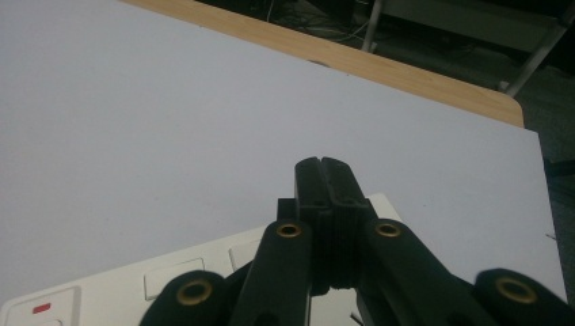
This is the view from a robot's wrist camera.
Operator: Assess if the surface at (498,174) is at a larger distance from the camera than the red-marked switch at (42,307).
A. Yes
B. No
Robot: A
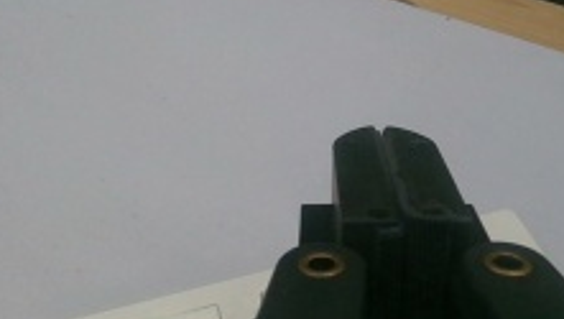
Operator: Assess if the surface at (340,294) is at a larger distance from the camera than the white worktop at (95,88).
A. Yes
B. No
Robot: B
